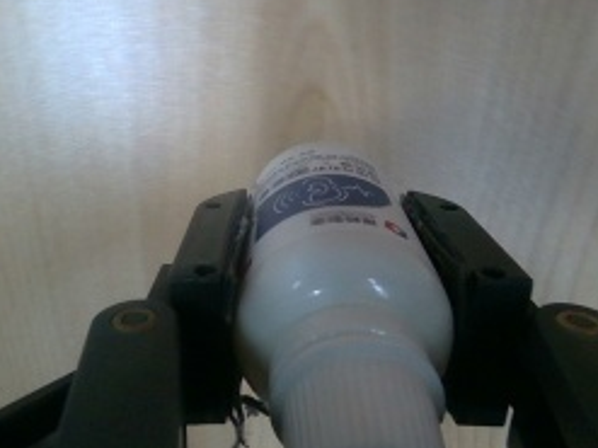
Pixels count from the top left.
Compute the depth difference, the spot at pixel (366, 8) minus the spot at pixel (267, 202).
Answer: 3.2 centimetres
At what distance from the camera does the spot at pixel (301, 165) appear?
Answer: 9.6 centimetres
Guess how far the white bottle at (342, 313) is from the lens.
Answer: 6.9 centimetres
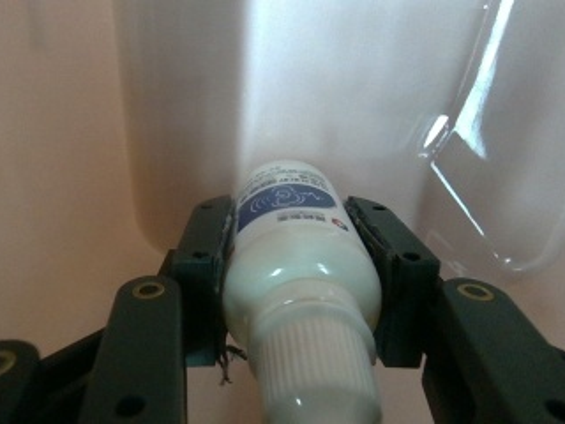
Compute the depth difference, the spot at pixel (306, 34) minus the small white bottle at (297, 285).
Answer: 3.3 centimetres
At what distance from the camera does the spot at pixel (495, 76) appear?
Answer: 10.8 centimetres
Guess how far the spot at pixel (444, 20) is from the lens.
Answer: 10.1 centimetres
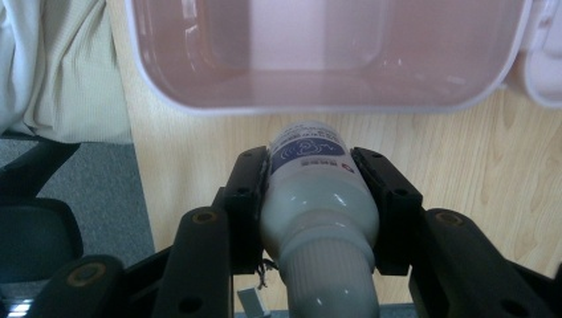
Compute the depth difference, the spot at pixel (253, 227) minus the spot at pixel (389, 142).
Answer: -19.6 centimetres
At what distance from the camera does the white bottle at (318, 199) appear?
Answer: 7.1 centimetres
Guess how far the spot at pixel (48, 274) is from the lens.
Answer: 29.4 centimetres
